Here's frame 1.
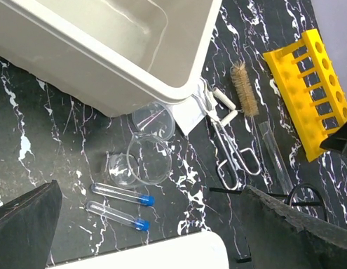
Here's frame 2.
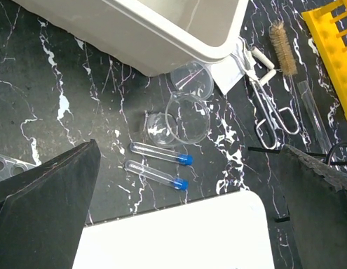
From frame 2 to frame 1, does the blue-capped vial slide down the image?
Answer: Yes.
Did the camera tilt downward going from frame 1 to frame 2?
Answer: Yes.
